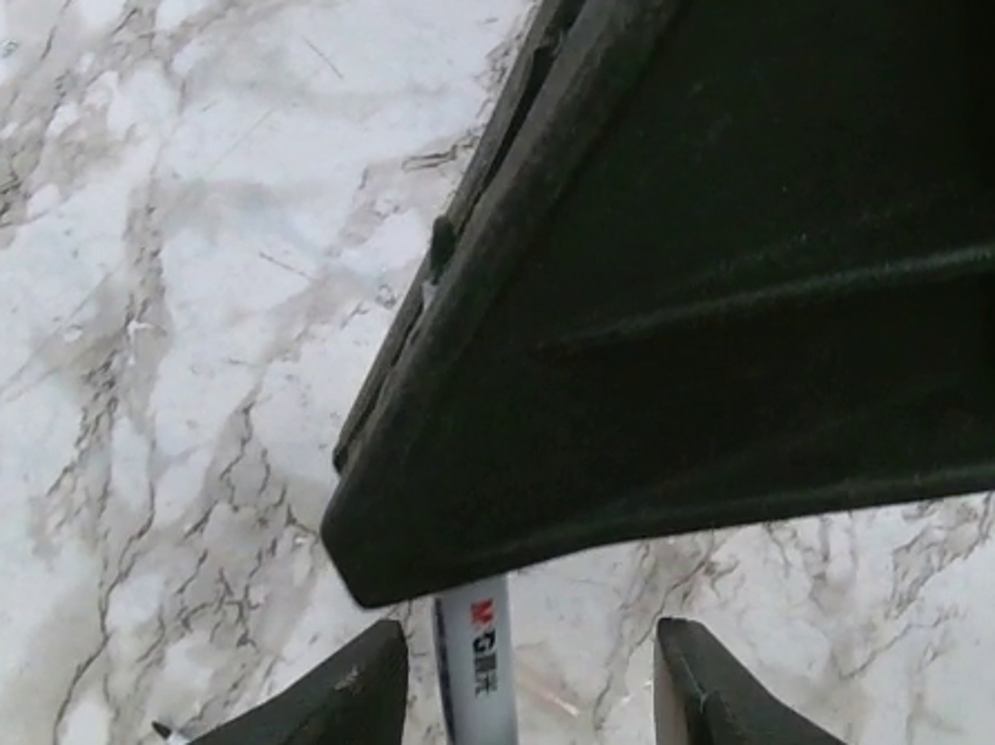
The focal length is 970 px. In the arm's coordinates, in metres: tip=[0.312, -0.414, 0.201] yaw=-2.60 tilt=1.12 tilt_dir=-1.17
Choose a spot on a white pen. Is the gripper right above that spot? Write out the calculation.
White pen: pixel (474, 607)
Spot straight below the gripper: (398, 693)
Offset right in the picture: about -0.015 m, ignoring height (the point only appears right of the landing spot because of the viewpoint)
Offset up in the picture: about 0.001 m
Picture right, in the arm's axes = (cos(yaw), sin(yaw)) = (cos(-2.60), sin(-2.60)) = (-0.857, -0.516)
Picture up, in the arm's axes = (-sin(yaw), cos(yaw)) = (0.516, -0.857)
Move = offset right * picture right + offset up * picture up = -0.015 * (-0.857, -0.516) + 0.001 * (0.516, -0.857) = (0.013, 0.007) m
Target = tip + move = (0.312, -0.414) + (0.013, 0.007) = (0.325, -0.407) m
Distance to move = sqrt(0.013^2 + 0.007^2) = 0.015 m
Lined up (within 0.02 m)? 0.015 < 0.02, so yes
